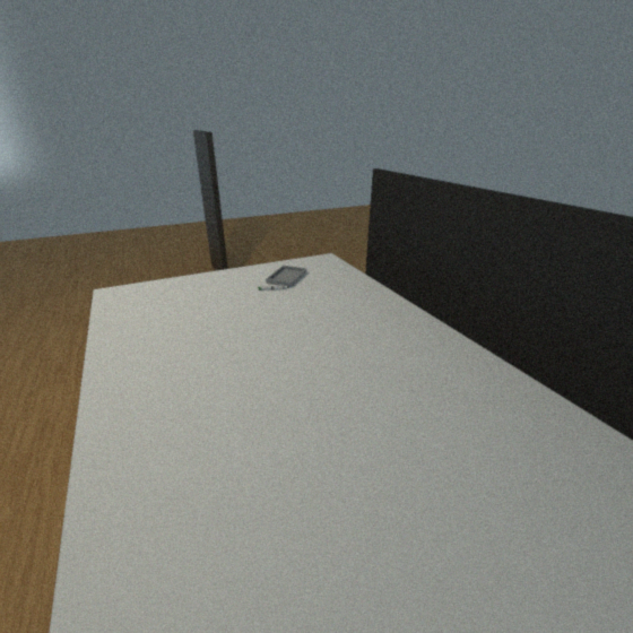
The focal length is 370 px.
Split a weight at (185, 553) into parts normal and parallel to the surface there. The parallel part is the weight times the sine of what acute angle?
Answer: About 0°
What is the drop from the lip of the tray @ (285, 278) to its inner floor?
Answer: About 0.4 in
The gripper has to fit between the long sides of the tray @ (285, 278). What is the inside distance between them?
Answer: About 3.1 in
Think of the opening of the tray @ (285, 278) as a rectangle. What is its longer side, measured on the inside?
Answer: About 4.9 in
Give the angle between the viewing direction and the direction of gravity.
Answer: About 62°
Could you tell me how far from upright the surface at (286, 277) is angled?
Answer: About 87°
